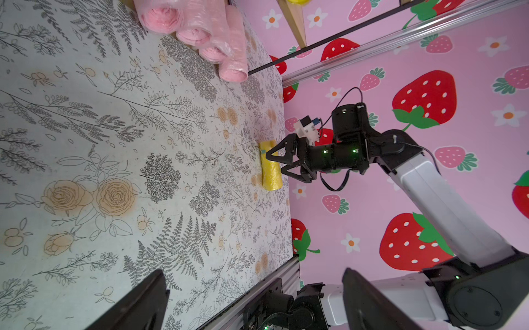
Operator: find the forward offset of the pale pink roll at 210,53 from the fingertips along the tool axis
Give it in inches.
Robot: 13.2 inches
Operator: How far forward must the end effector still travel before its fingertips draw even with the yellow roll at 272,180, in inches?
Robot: 15.4 inches
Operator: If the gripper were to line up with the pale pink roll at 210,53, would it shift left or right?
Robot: Left
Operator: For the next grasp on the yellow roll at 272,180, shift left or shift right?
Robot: Right
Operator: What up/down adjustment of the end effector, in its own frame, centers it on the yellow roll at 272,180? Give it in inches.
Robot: 6.6 inches down
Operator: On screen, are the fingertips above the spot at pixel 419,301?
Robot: Yes
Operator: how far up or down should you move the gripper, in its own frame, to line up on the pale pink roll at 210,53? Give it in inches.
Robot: 4.6 inches up
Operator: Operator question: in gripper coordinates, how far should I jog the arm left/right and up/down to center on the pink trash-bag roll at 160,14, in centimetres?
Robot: 13.0 centimetres left, 15.2 centimetres up
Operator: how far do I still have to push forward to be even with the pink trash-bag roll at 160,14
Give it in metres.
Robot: 0.248 metres
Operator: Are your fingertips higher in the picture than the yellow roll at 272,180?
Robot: No
